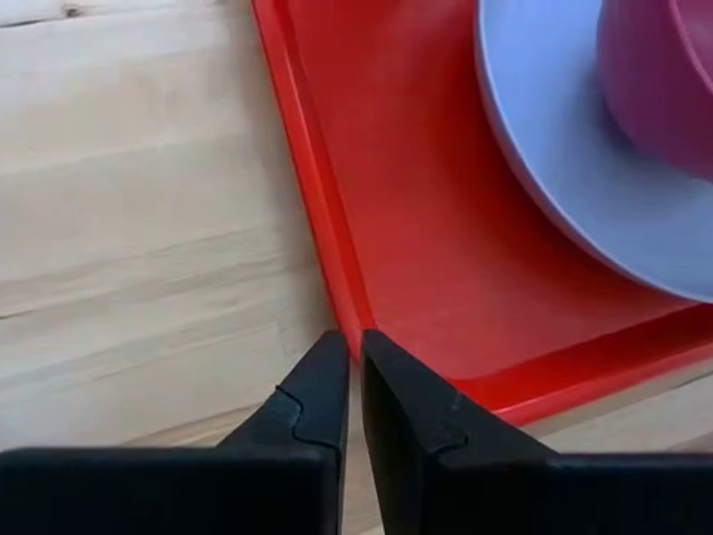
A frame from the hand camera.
<question>Range to the point at column 208, row 39 (mm)? A rough figure will do.</question>
<answer>224 millimetres</answer>
<question>Give me the depth of the point at column 228, row 234. Answer in mm. A rough figure will do.</question>
<answer>216 millimetres</answer>
<question>Tell me how far into the scene the point at column 189, row 177 sits, measured from the camera. Answer in mm. A rough figure will do.</question>
<answer>214 millimetres</answer>
